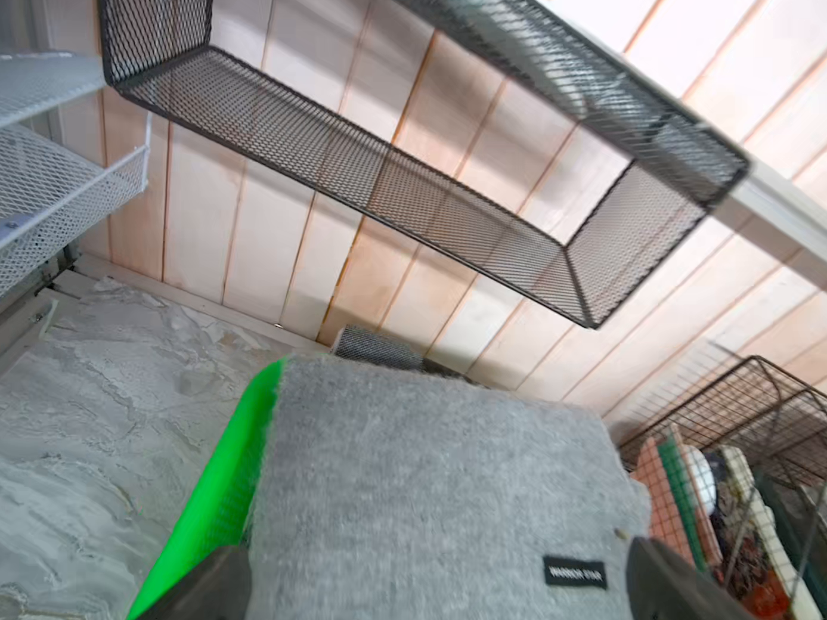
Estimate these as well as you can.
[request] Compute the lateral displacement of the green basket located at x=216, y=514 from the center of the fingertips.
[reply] 0.143 m left, approximately.
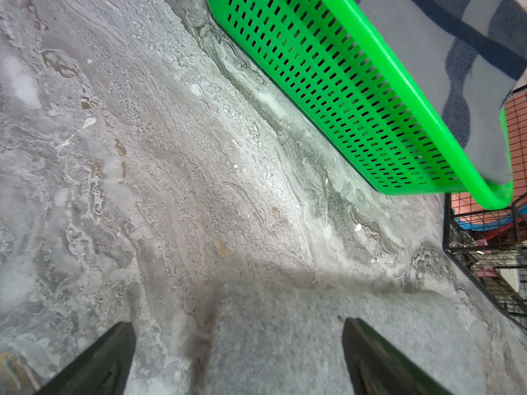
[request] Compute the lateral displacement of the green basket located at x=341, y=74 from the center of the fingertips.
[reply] 0.084 m right, approximately.
